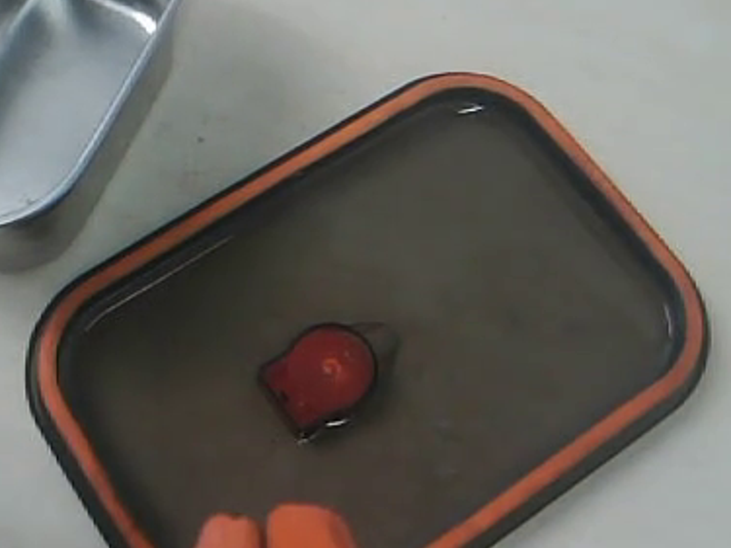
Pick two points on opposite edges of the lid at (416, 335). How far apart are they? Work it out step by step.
Actual span ~ 22.4 cm
Edge pixels: (99, 528), (630, 206)
Span in pixels = sqrt((630 - 99)**2 + (528 - 206)**2) = 621 px
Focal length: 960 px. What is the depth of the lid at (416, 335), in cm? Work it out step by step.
Distance = focal length * actual span / span in pixels = 960 * 22.4 / 621 = 34.6 cm
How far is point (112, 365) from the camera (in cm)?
34.2
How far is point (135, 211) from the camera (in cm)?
36.5
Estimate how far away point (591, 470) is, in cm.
33.3
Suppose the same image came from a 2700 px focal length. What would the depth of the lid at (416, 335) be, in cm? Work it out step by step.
Distance = focal length * actual span / span in pixels = 2700 * 22.4 / 621 = 97.4 cm
